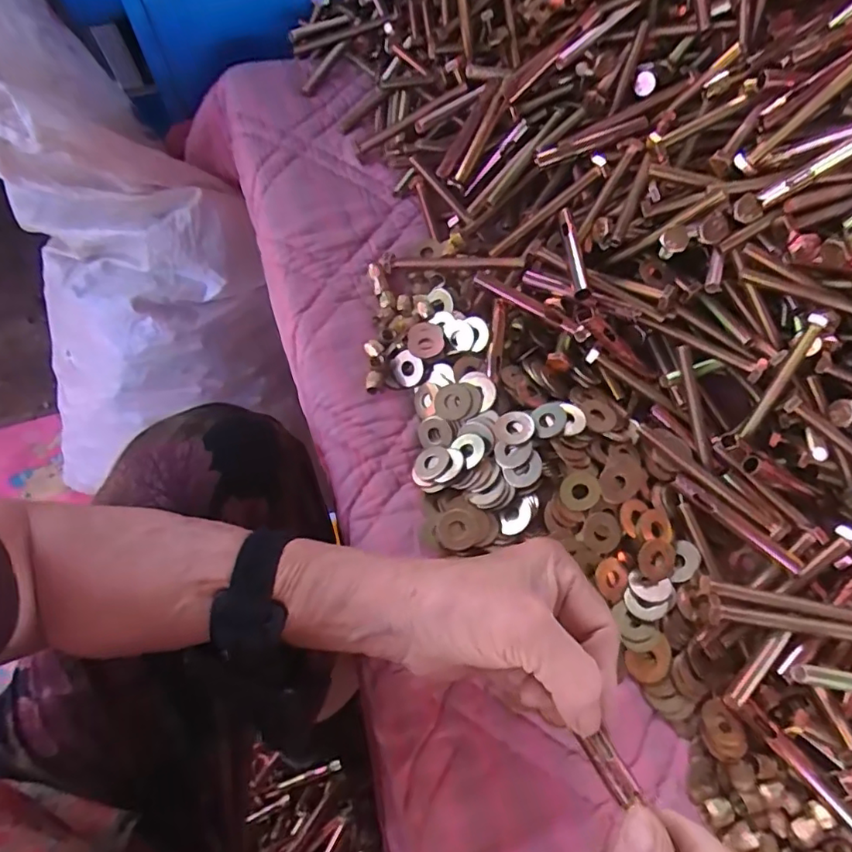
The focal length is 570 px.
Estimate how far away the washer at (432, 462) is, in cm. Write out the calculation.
Endpoints: (413, 464), (450, 464)
Actual span ≈ 2.4 cm
Span in pixels = 450 - 413 = 37 px
Distance = focal length * actual span / span in pixels = 570 * 2.4 / 37 = 37.0 cm
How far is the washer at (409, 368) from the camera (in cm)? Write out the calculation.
Endpoints: (407, 349), (407, 388)
Actual span ≈ 2.7 cm
Span in pixels = 388 - 349 = 39 px
Distance = focal length * actual span / span in pixels = 570 * 2.7 / 39 = 39.5 cm
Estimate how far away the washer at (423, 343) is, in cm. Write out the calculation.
Endpoints: (406, 340), (445, 340)
Actual span ≈ 2.7 cm
Span in pixels = 445 - 406 = 39 px
Distance = focal length * actual span / span in pixels = 570 * 2.7 / 39 = 39.5 cm
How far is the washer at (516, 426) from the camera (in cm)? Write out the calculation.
Endpoints: (493, 429), (535, 429)
Actual span ≈ 2.6 cm
Span in pixels = 535 - 493 = 42 px
Distance = focal length * actual span / span in pixels = 570 * 2.6 / 42 = 35.3 cm
